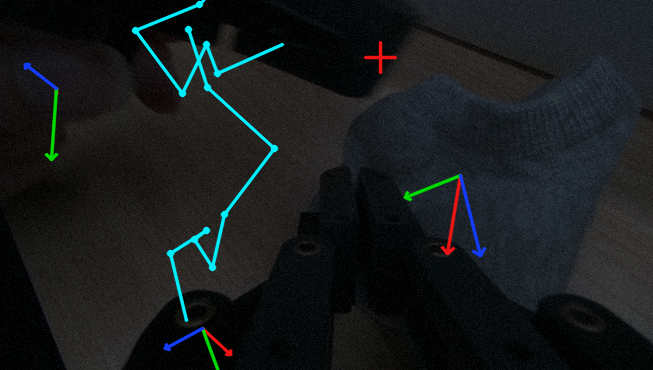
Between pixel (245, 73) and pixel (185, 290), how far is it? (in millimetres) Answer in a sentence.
They're about 114 mm apart.

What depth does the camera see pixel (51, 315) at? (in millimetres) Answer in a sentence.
The camera is 115 mm from pixel (51, 315).

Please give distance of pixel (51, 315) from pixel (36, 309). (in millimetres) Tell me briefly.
Looks like 8 mm.

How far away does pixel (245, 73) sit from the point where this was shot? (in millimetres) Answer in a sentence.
I'd estimate 177 mm.

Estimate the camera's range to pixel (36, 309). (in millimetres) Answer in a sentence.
That's 118 mm.

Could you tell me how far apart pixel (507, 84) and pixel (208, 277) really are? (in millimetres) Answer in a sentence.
My estimate is 150 mm.

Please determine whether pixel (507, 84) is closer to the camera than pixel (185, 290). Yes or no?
No.

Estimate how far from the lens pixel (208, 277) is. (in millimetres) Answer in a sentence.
The camera is 117 mm from pixel (208, 277).

